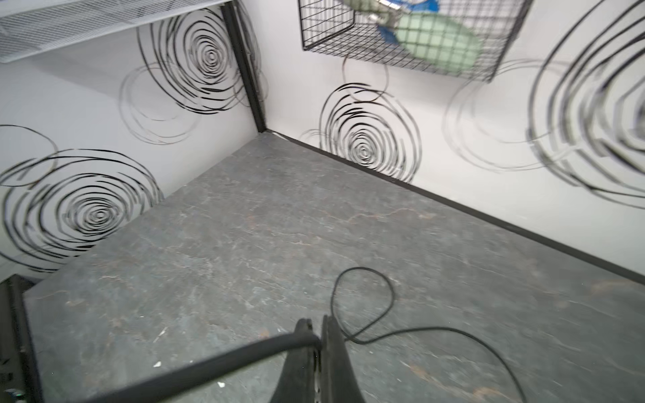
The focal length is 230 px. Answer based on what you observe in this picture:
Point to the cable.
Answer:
(227, 359)

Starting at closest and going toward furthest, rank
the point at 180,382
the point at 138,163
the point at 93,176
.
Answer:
1. the point at 180,382
2. the point at 93,176
3. the point at 138,163

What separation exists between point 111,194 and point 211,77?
0.412 m

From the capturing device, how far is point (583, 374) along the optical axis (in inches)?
11.89

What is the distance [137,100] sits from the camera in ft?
1.865

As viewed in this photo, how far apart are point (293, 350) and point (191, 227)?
56.3cm

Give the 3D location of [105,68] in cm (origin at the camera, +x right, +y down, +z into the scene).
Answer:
(-47.0, -27.7, 50.5)

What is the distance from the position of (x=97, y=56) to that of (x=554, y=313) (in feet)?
3.193

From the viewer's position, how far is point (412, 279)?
0.410m

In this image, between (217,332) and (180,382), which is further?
(217,332)

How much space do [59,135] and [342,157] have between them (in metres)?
0.678

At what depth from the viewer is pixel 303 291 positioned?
418 mm

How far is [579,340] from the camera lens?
327 mm

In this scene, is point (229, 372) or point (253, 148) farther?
point (253, 148)

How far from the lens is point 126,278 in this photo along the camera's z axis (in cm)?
47.6

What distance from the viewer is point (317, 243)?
48.4 centimetres

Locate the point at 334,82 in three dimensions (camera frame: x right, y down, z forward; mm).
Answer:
(50, -293, 595)

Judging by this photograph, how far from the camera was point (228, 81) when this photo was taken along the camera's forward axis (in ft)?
2.390
